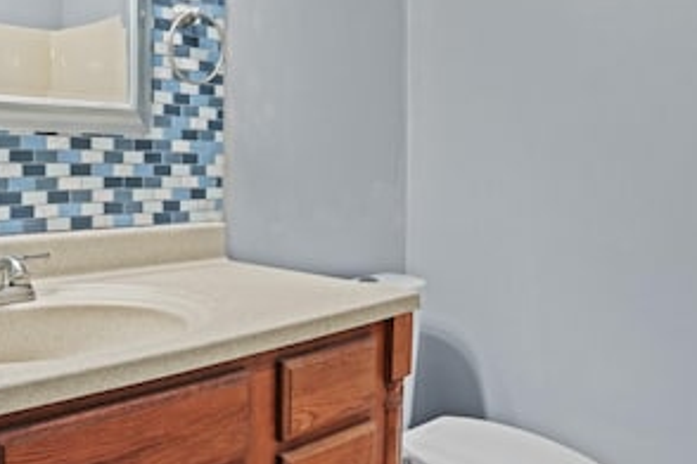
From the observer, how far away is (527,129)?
1975mm

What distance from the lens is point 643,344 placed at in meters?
1.87

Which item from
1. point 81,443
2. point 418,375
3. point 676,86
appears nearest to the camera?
point 81,443

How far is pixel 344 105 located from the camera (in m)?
1.96

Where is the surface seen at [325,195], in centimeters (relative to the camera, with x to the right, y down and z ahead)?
(-7, -10, 192)

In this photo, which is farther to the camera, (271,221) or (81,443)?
(271,221)

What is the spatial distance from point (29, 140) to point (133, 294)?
1.16 ft

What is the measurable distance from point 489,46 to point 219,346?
4.51ft

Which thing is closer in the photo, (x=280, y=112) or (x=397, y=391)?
(x=397, y=391)

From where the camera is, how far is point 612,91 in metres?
1.83

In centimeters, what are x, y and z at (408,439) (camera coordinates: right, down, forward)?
(12, 45, 171)

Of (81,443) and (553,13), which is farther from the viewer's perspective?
(553,13)

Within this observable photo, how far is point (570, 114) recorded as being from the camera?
190cm

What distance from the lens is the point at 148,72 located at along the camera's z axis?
1421mm

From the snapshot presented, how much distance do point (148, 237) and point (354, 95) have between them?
0.80 m

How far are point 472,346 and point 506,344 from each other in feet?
0.33

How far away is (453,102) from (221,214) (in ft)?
2.68

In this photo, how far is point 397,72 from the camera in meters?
2.14

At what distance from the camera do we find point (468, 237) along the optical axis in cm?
212

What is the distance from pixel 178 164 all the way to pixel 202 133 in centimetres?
10

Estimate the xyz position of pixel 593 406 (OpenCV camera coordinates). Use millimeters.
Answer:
(584, 413, 1960)

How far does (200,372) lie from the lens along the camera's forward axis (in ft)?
3.14

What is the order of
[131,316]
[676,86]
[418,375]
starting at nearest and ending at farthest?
[131,316], [676,86], [418,375]
